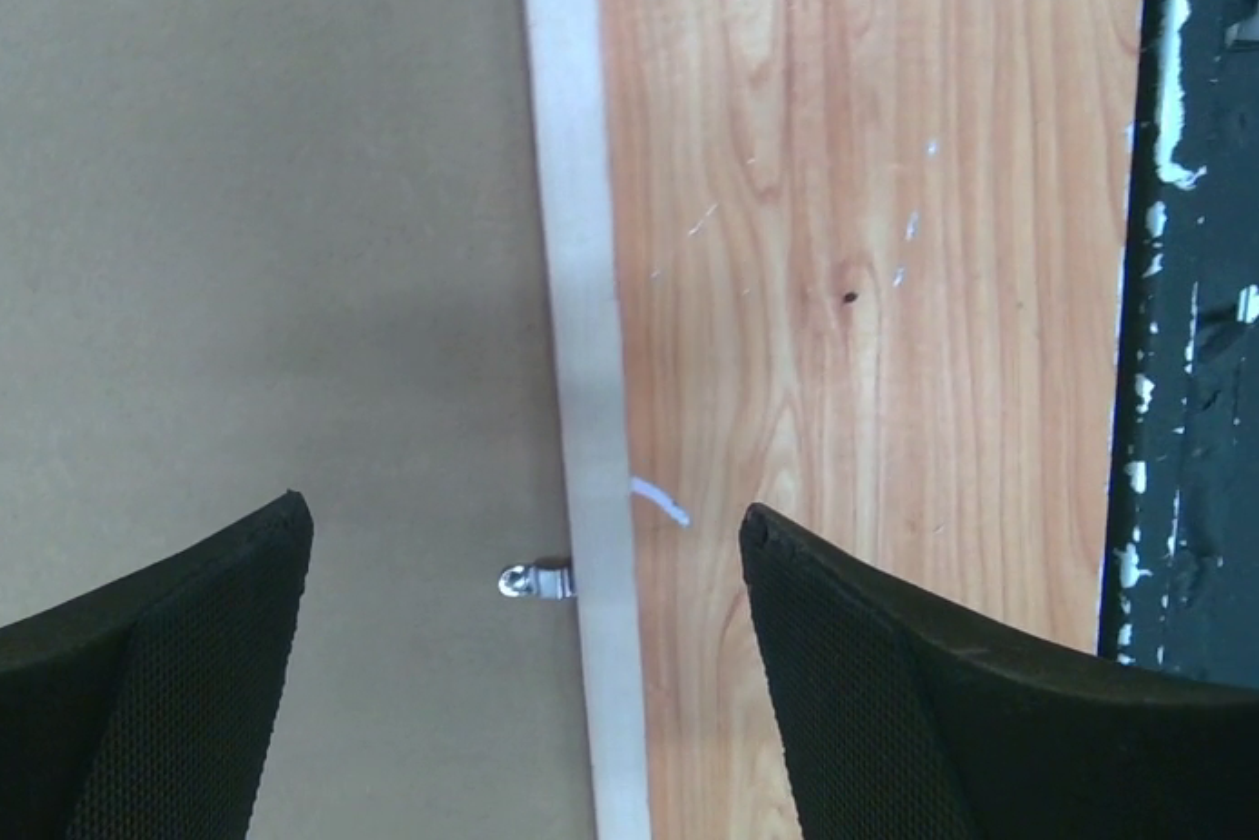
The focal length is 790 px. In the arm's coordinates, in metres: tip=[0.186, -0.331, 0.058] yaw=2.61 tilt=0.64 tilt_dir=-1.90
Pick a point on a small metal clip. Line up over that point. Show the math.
Small metal clip: pixel (530, 581)
Going straight down, the gripper lands at: (550, 445)
Gap right in the picture ≈ -0.005 m
Gap up in the picture ≈ -0.038 m
Picture right, in the arm's axes = (cos(yaw), sin(yaw)) = (cos(2.61), sin(2.61)) = (-0.862, 0.507)
Picture up, in the arm's axes = (-sin(yaw), cos(yaw)) = (-0.507, -0.862)
Move = gap right × picture right + gap up × picture up = -0.005 × (-0.862, 0.507) + (-0.038) × (-0.507, -0.862) = (0.024, 0.030) m
Target = tip + move = (0.186, -0.331) + (0.024, 0.030) = (0.210, -0.301) m
Distance to move = √(0.024² + 0.030²) = 0.038 m
Lined up before moving (within 0.02 m)? 0.038 ≥ 0.02, so no
